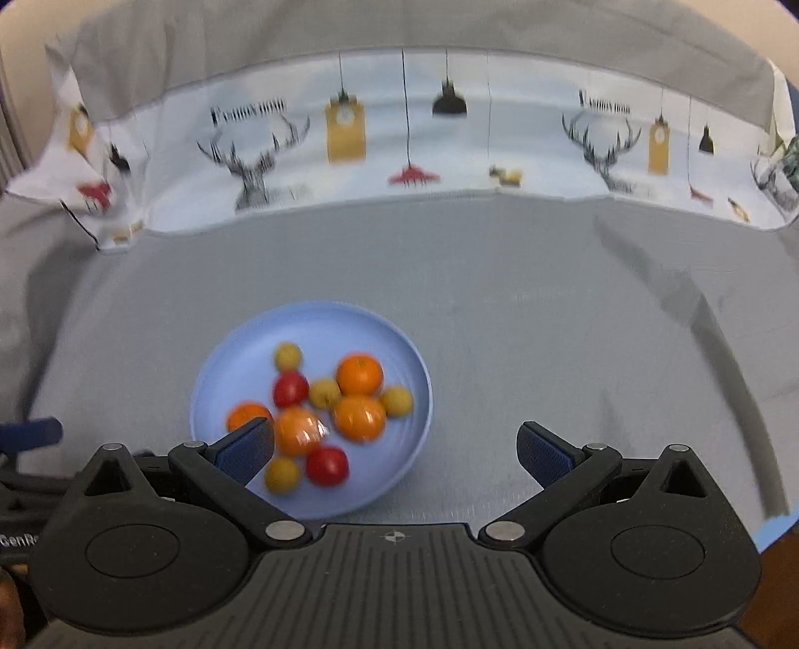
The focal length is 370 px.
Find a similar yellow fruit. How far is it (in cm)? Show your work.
Pixel: (398, 400)
Edges: (390, 386), (405, 416)
Apparent size = √((405 - 390)² + (416 - 386)²) = 34 px
True size ≈ 2.5 cm
Distance = focal length × true size / apparent size = 370 × 2.5 / 34 = 27.2 cm
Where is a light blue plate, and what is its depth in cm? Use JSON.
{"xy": [239, 370], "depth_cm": 31.9}
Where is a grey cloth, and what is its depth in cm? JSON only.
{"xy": [639, 330], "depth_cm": 34.3}
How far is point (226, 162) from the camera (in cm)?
53.2
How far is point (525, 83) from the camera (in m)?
0.488
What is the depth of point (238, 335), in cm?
32.4
